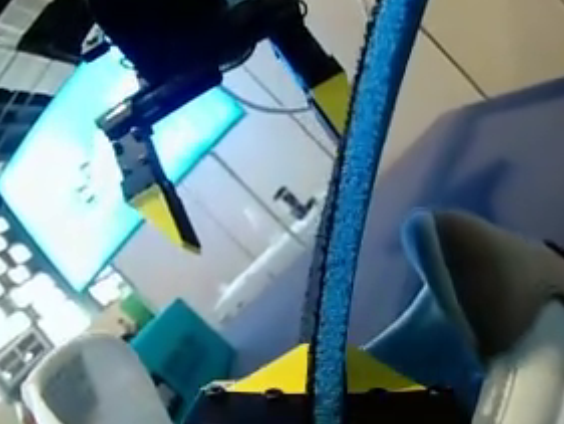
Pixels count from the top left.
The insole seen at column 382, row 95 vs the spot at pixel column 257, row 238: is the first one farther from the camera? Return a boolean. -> false
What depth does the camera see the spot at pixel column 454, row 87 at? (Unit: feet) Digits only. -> 6.6
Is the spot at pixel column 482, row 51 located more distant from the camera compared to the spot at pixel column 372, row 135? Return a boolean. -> true
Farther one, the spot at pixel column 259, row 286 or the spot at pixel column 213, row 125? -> spot at pixel column 259, row 286
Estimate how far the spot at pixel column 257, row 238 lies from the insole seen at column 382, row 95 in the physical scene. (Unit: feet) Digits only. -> 7.6
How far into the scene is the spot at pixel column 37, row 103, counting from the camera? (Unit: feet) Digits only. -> 19.1
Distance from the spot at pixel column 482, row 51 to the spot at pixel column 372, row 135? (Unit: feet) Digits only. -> 7.5
